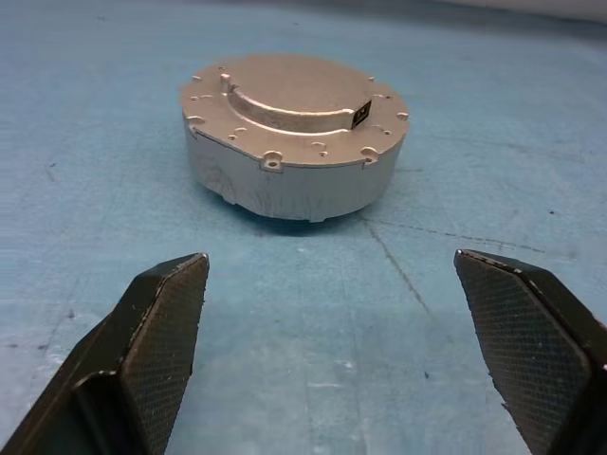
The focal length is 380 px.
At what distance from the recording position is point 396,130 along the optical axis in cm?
16.5

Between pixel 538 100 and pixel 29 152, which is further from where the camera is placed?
pixel 538 100

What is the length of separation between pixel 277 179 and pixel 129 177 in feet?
0.281

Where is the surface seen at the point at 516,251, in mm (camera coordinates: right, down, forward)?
(101, 10, 177)

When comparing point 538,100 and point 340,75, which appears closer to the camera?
point 340,75

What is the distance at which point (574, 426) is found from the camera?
0.061 meters

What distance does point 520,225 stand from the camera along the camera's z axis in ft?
0.624

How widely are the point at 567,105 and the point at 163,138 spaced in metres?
0.313

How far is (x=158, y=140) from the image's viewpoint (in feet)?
0.679

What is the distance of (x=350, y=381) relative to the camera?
128mm

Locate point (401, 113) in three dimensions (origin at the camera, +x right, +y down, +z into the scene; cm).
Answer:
(4.6, -5.6, 17.6)

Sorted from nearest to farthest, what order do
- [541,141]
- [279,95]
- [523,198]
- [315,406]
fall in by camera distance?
[315,406] → [279,95] → [523,198] → [541,141]

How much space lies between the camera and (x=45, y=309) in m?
0.132

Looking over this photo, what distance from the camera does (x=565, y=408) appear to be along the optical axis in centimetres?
6.2

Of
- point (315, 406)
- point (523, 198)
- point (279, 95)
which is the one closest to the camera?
point (315, 406)

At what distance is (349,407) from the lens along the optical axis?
0.402 ft

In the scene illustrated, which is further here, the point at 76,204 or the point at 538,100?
the point at 538,100

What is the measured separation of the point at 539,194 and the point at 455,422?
14.8cm

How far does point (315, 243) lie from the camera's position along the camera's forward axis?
0.555 feet

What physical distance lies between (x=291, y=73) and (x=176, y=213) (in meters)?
0.084

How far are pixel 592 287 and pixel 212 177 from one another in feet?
0.573

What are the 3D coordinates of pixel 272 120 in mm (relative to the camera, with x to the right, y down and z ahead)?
(-13, -45, 152)

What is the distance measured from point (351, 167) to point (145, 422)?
11.0 cm
